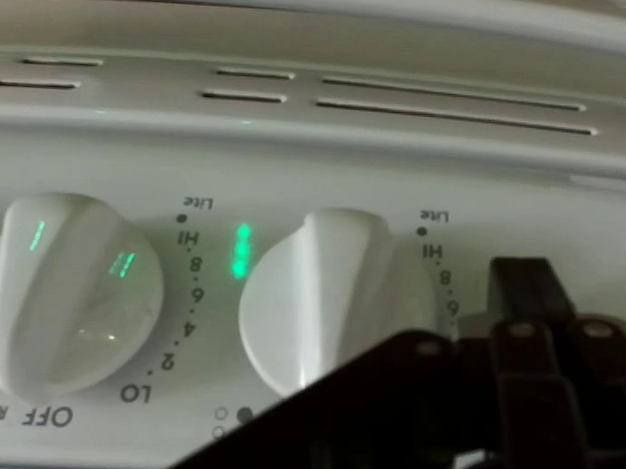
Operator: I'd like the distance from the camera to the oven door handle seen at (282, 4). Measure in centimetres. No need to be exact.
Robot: 22 centimetres
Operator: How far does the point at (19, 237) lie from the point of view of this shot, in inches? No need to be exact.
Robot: 7 inches
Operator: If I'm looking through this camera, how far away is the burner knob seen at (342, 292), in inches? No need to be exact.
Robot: 6 inches
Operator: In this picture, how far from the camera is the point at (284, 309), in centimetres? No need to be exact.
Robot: 17 centimetres
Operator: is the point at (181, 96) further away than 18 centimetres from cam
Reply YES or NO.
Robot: YES
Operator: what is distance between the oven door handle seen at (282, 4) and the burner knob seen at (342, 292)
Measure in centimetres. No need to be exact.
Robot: 12 centimetres
